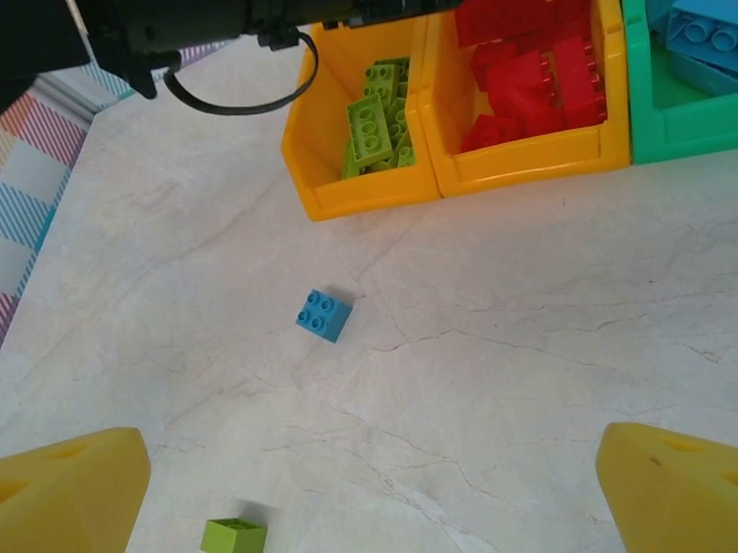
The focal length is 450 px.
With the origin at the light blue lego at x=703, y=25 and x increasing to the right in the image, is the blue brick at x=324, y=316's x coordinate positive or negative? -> negative
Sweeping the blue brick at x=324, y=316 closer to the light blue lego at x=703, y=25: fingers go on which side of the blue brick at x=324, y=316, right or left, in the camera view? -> left
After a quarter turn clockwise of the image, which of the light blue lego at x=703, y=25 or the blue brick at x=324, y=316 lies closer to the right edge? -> the light blue lego
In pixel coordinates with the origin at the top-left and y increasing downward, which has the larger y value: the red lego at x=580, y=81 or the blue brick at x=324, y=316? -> the blue brick
